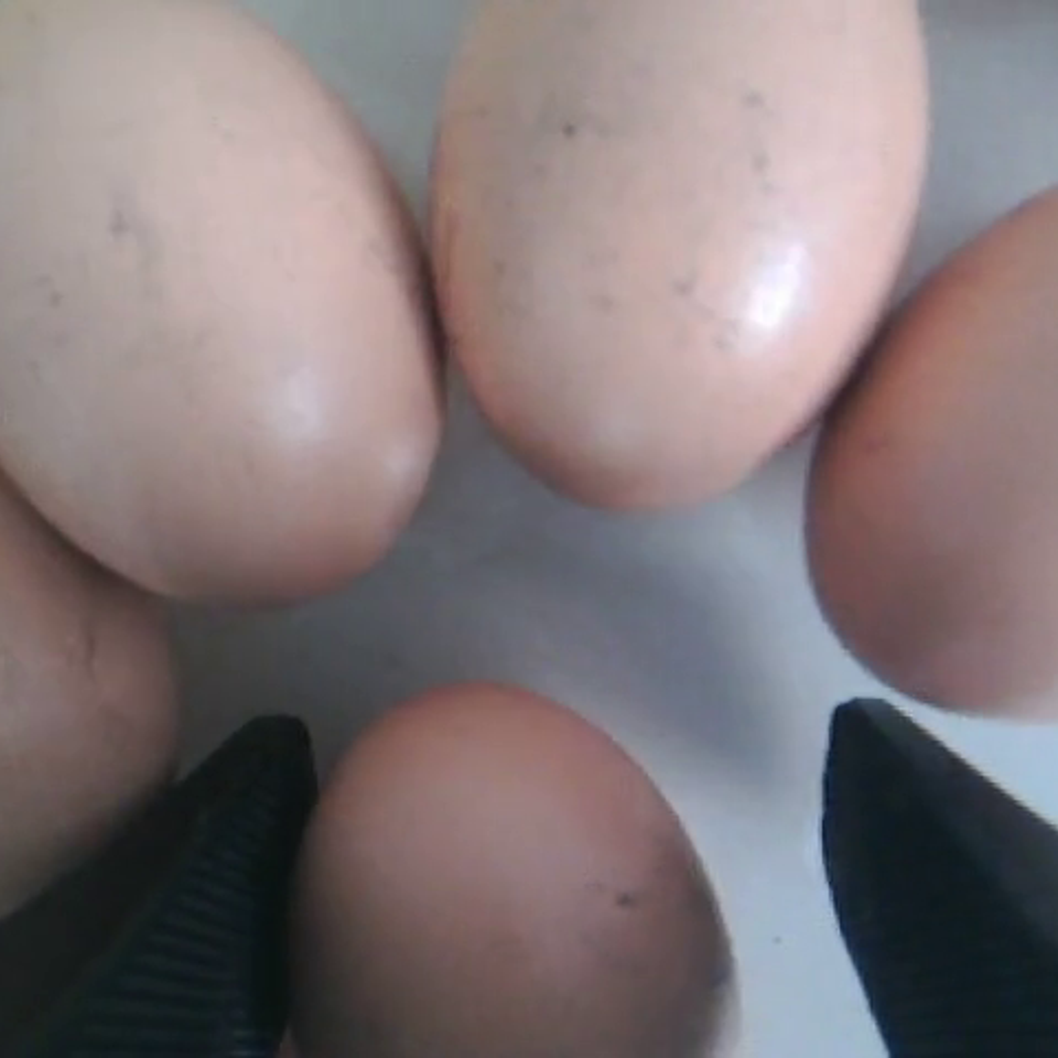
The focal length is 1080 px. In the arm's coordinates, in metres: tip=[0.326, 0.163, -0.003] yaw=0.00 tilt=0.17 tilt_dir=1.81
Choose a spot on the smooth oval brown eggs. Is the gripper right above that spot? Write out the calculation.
Smooth oval brown eggs: at (505, 884)
Where the gripper would land: (570, 790)
Offset right in the image ≈ -0.005 m
Offset up in the image ≈ 0.008 m (measured parallel to the ground, though from here the point appears below the landing spot)
Image right, in the arm's axes = (cos(yaw), sin(yaw)) = (cos(0.00), sin(0.00)) = (1.000, 0.000)
Image up, in the arm's axes = (-sin(yaw), cos(yaw)) = (0.000, 1.000)
Move = offset right × image right + offset up × image up = -0.005 × (1.000, 0.000) + 0.008 × (0.000, 1.000) = (-0.005, 0.008) m
New position = tip + move = (0.326, 0.163) + (-0.005, 0.008) = (0.321, 0.171) m
Length of the move = √((-0.005)² + 0.008²) = 0.009 m
Lined up (within 0.02 m)? 0.009 < 0.02, so yes
